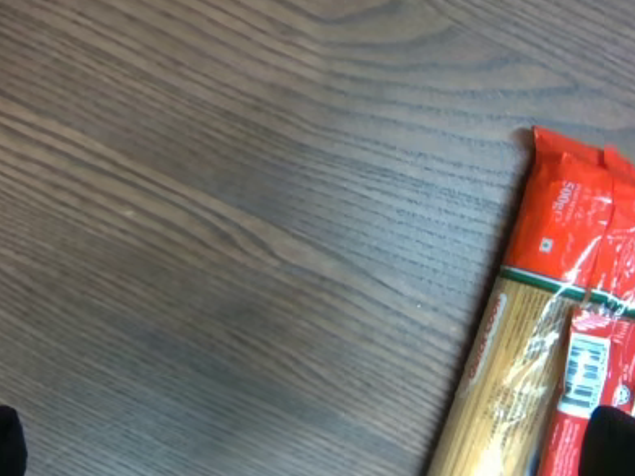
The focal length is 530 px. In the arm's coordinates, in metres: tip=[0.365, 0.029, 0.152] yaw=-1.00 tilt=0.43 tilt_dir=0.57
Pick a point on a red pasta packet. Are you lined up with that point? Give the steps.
Red pasta packet: at (622, 254)
Going straight down, the gripper lands at: (293, 313)
Offset right in the picture ≈ 0.135 m
Offset up in the picture ≈ 0.031 m
Picture right, in the arm's axes = (cos(yaw), sin(yaw)) = (cos(-1.00), sin(-1.00)) = (0.540, -0.841)
Picture up, in the arm's axes = (-sin(yaw), cos(yaw)) = (0.841, 0.540)
Move = offset right · picture right + offset up · picture up = 0.135 · (0.540, -0.841) + 0.031 · (0.841, 0.540) = (0.099, -0.097) m
New position = tip + move = (0.365, 0.029) + (0.099, -0.097) = (0.464, -0.068) m
Distance to move = √(0.099² + (-0.097)²) = 0.139 m
Lined up (within 0.02 m)? 0.139 ≥ 0.02, so no
